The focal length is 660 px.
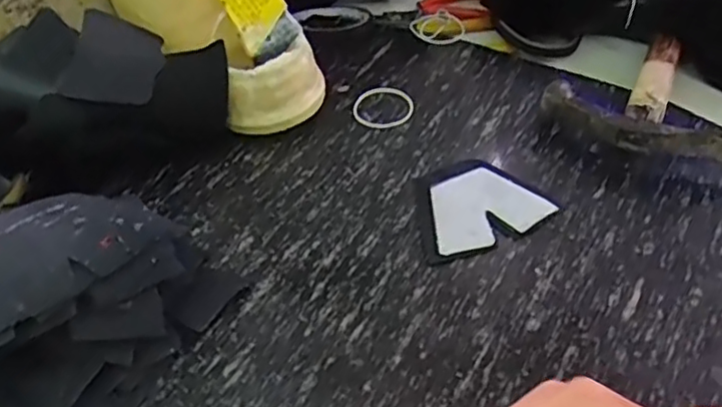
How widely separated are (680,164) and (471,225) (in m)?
0.152

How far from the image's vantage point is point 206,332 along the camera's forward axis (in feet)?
1.198

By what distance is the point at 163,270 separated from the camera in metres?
0.343

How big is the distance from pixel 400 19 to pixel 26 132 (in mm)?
323

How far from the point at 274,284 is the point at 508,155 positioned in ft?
0.609

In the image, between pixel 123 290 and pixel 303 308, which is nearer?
pixel 123 290

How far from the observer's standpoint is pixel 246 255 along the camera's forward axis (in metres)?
0.403

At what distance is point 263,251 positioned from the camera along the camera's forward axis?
1.329ft

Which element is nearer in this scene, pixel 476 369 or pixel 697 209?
pixel 476 369

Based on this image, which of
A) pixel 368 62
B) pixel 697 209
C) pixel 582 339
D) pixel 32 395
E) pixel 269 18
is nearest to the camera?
pixel 32 395

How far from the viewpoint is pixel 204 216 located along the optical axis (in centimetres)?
42.7

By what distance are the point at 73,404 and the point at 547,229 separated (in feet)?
0.931

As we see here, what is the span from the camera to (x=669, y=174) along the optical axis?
1.432ft

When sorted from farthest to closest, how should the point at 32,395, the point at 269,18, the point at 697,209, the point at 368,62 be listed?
the point at 368,62, the point at 269,18, the point at 697,209, the point at 32,395

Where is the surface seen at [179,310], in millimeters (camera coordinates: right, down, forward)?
(-101, 59, 369)

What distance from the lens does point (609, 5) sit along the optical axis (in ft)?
1.719

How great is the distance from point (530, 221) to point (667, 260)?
8.2 centimetres

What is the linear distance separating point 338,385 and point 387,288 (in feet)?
0.221

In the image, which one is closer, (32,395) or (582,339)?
(32,395)

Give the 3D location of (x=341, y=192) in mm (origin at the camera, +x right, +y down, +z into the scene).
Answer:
(-13, -7, 437)

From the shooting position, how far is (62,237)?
1.096ft

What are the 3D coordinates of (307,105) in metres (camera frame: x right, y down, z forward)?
(-0.038, -0.070, 0.470)

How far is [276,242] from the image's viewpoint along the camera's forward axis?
40.9 cm
